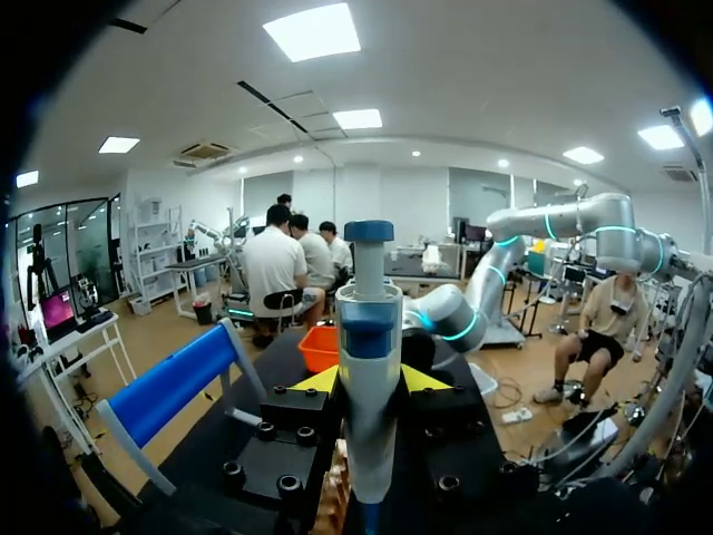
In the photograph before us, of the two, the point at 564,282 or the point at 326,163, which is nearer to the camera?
the point at 564,282

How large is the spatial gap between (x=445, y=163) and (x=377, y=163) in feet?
5.01

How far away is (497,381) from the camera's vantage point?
62.58 inches

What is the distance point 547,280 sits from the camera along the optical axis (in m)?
1.99

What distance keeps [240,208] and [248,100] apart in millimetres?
4361

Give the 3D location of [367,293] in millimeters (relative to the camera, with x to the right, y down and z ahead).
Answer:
(0, 5, 87)

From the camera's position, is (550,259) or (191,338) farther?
(550,259)

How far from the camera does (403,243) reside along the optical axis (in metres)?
5.37

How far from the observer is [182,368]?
242mm

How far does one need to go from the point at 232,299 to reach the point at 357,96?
279.8 cm

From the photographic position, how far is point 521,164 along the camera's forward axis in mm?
3578

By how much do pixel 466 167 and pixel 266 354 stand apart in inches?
217.17

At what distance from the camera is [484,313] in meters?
0.55

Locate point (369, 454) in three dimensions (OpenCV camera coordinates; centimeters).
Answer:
(0.1, 8.2, 8.9)

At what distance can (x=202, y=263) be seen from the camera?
2619 millimetres

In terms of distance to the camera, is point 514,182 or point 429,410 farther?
point 514,182

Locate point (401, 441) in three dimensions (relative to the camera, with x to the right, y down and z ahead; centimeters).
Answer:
(7.0, 34.2, 40.9)

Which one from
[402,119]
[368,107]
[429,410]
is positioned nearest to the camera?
[429,410]

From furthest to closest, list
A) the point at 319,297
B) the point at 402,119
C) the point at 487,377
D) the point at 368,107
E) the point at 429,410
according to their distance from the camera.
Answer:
the point at 402,119, the point at 368,107, the point at 319,297, the point at 487,377, the point at 429,410

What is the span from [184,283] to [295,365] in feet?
15.44

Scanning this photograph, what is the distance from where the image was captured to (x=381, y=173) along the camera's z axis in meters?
5.02

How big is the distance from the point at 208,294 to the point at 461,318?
310.1cm

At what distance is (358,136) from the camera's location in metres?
3.40
